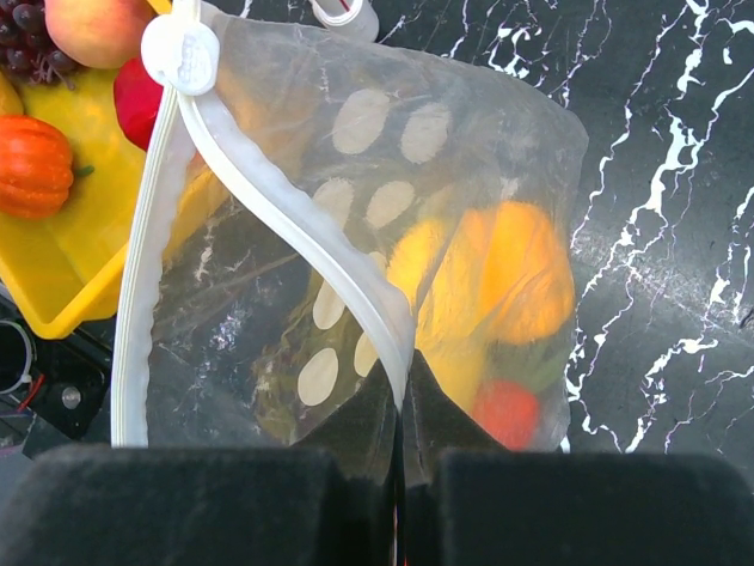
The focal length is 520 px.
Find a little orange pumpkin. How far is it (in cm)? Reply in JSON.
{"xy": [24, 152], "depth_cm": 40.7}
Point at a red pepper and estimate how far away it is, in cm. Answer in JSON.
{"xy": [136, 90], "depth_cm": 36.8}
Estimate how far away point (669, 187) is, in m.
0.339
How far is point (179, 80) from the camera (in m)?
0.111
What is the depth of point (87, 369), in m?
0.454
